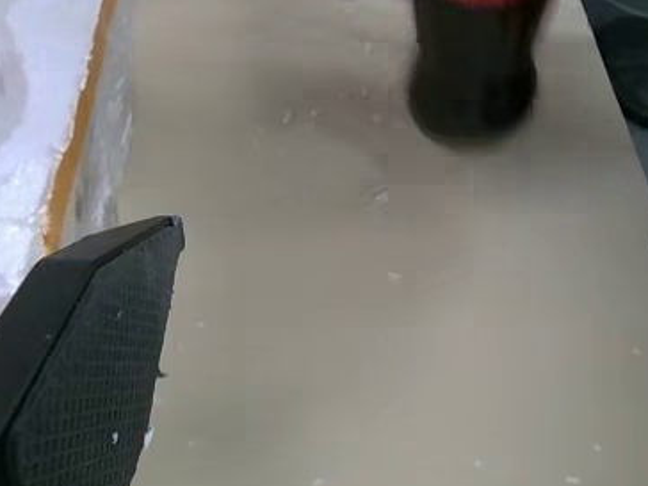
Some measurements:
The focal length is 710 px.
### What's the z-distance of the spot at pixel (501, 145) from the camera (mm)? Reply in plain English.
The depth of the spot at pixel (501, 145) is 335 millimetres.

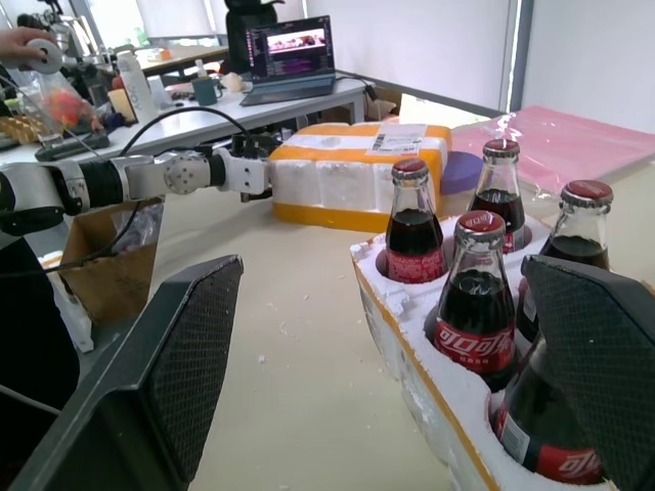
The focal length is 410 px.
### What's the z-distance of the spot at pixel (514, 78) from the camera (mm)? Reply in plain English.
The depth of the spot at pixel (514, 78) is 1006 millimetres.

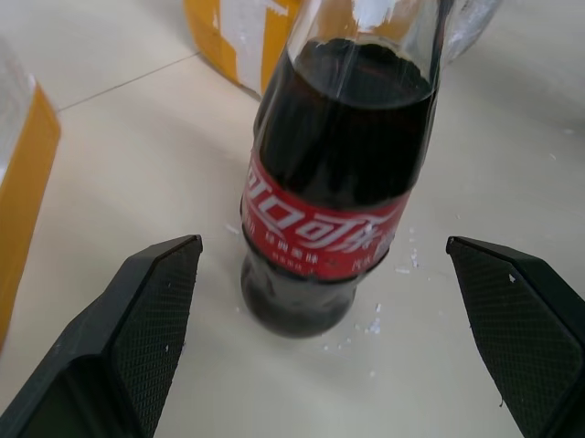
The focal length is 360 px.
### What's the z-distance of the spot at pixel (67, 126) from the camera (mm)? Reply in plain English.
The depth of the spot at pixel (67, 126) is 236 millimetres.

